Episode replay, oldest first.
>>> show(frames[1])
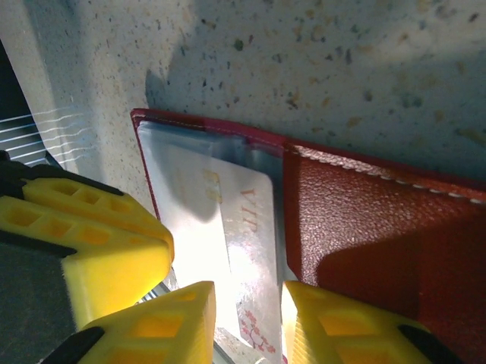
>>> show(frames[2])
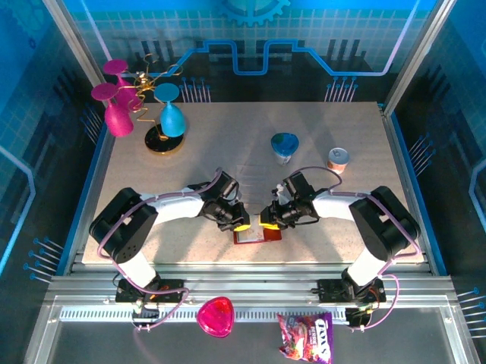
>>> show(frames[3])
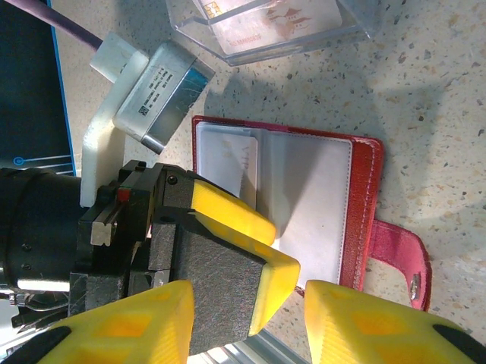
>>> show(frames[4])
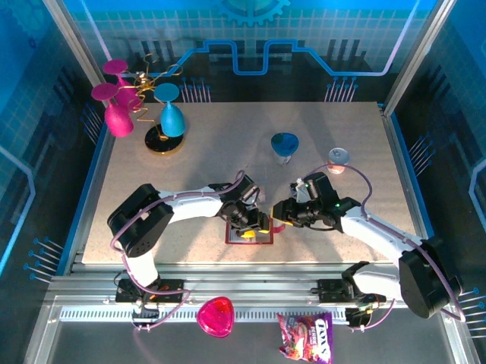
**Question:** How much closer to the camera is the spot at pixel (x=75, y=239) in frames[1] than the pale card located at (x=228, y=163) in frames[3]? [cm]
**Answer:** 11.2 centimetres

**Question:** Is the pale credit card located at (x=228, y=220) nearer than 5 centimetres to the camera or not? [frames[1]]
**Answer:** No

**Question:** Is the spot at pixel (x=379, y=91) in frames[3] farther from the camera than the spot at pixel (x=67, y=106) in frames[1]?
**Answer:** No

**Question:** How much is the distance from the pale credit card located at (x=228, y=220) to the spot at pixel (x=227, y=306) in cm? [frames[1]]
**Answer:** About 4.8 centimetres

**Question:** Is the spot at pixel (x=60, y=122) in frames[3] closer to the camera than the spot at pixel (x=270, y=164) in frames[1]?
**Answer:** No

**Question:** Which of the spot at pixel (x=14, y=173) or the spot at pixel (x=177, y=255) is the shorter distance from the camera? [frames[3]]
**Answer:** The spot at pixel (x=177, y=255)

